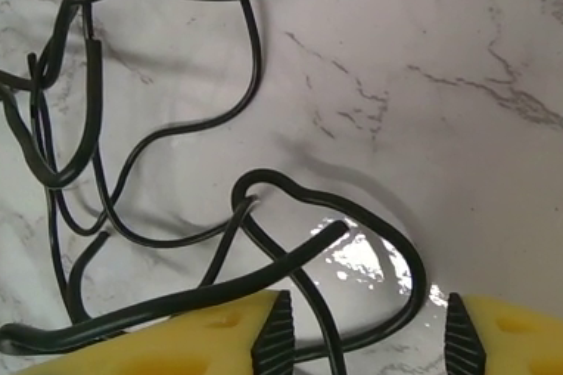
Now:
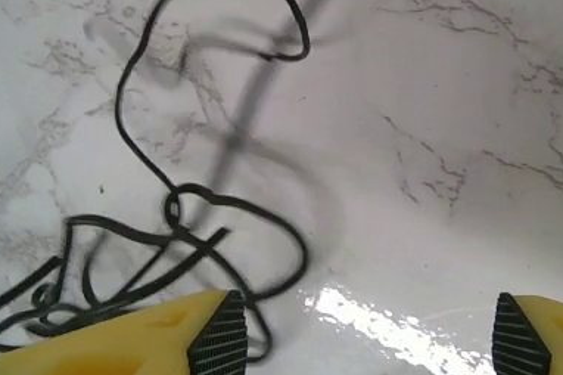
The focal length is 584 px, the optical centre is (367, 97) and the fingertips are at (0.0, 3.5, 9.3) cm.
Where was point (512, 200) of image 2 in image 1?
[447, 126]
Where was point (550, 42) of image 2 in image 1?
out of view
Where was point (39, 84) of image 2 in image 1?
out of view
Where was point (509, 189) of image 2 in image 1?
[442, 113]
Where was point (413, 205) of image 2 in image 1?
[329, 142]
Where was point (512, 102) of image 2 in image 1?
out of view
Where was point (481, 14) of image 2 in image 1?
out of view
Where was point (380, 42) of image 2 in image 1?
out of view
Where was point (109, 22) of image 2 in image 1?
out of view
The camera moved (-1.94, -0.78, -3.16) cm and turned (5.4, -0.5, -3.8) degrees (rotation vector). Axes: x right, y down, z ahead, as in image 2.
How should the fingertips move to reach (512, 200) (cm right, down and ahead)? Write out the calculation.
Match in image 1: (447, 126)
Lens distortion: small
Corrected for the turn = (447, 126) rotated by (-5.4, 0.5, 3.8) degrees = (449, 187)
Shift in x = 449 - 512 = -63 px
Pixels from centre = 449 - 367 = 82 px
Depth = (focal length * move right - pixels from centre * move ahead) / shift = (584 * (-1.94) - 82 * (-3.16)) / (-63) = (-1132.96 - (-259.12)) / (-63) = -873.84 / (-63) = 13.9 cm
Right of the camera = (x - centre x) * depth / focal length = (512 - 367) * 13.9 / 584 = 3.5 cm
Down from the camera = (y - centre y) * depth / focal length = (200 - 97) * 13.9 / 584 = 2.5 cm
Offset = (right, down, depth) - fingertips = (3.5, 2.5, 13.9) - (0.0, 3.5, 9.3) = (3.5, -1.0, 4.6) cm
Would the fingertips close on that exact spot? no
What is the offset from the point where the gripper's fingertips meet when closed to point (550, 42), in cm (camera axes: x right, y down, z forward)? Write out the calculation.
Match in image 1: out of view, so can't triangulate
Estimated depth ~ 13.2 cm
Right of the camera = (x - centre x) * depth / focal length = (550 - 367) * 13.2 / 584 = 4.1 cm
Down from the camera = (y - centre y) * depth / focal length = (42 - 97) * 13.2 / 584 = -1.2 cm
Offset = (right, down, depth) - fingertips = (4.1, -1.2, 13.2) - (0.0, 3.5, 9.3) = (4.1, -4.7, 3.9) cm
Would the fingertips close on that exact spot? no
